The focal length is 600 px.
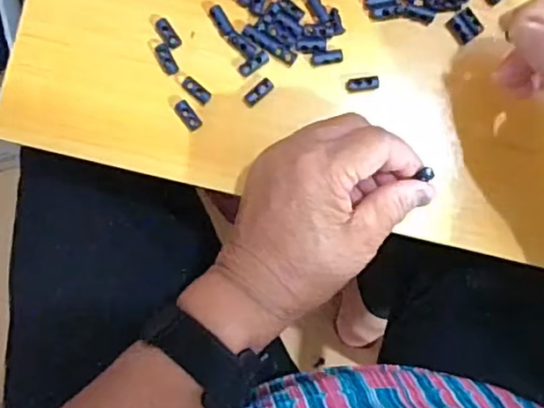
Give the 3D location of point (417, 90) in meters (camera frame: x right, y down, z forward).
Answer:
(0.090, -0.070, 0.374)

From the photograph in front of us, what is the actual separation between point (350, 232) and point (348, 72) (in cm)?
11.0

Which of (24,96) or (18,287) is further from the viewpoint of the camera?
(18,287)

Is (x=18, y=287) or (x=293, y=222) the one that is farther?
(x=18, y=287)

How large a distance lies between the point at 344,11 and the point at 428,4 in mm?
52

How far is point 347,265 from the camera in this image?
31.5 centimetres

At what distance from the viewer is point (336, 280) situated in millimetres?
314

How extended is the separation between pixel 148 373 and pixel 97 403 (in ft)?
0.090

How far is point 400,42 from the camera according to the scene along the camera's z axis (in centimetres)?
37.3

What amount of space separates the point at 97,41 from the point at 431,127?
21.2 centimetres

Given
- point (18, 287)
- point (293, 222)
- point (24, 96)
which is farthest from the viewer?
point (18, 287)

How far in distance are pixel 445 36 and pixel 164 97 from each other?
17.7 centimetres

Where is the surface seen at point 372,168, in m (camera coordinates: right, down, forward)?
(0.052, -0.019, 0.316)

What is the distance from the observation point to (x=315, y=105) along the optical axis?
371 mm

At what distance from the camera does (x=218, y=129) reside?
1.208 ft

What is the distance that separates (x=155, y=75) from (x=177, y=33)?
0.094ft

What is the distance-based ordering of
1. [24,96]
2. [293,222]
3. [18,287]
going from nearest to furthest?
[293,222] → [24,96] → [18,287]

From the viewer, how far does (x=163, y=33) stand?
14.43 inches

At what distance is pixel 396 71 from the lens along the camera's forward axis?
0.373m

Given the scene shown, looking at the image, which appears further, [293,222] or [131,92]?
[131,92]

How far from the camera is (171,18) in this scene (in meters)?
0.369

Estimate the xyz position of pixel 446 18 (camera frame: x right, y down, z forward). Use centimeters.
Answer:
(10.8, -11.4, 37.2)

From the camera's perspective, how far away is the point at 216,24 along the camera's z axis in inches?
14.50
